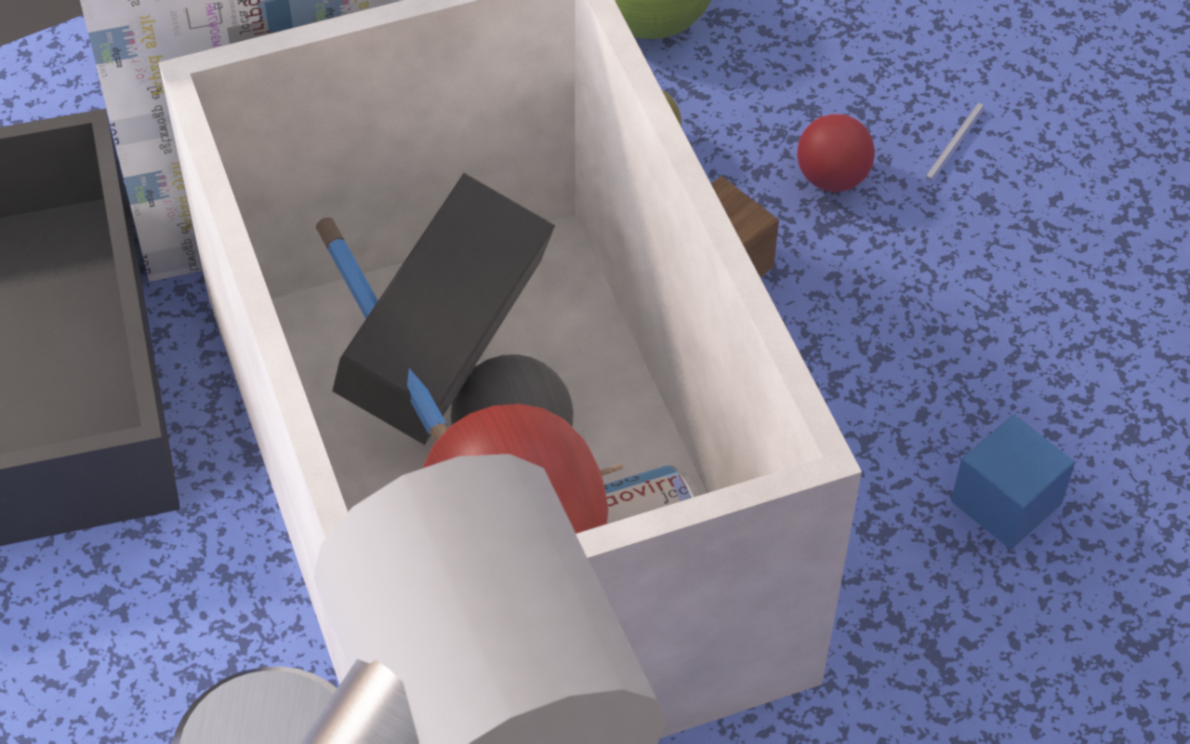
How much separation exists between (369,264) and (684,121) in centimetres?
19.1

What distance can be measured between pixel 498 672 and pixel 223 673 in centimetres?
48.8

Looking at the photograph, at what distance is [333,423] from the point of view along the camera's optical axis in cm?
107.3

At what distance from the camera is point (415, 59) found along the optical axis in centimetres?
102.1

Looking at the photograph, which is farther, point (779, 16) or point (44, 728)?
point (779, 16)

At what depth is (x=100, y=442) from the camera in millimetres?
997

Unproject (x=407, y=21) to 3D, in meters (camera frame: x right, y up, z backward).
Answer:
(-0.083, 0.155, -1.000)

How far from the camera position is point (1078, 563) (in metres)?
1.03

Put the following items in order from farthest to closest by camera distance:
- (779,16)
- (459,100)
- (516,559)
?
(779,16) > (459,100) > (516,559)

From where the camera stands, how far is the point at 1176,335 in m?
1.11

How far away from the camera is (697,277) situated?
961 mm

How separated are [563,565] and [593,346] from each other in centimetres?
54.4

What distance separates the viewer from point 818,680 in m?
0.99

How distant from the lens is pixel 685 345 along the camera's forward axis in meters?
1.01

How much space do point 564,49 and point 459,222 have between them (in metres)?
0.10

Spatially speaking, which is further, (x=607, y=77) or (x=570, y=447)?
(x=607, y=77)

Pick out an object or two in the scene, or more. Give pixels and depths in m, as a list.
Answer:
- block [1011, 481]: 1.016 m

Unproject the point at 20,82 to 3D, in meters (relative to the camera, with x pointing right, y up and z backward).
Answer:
(-0.307, 0.155, -1.205)
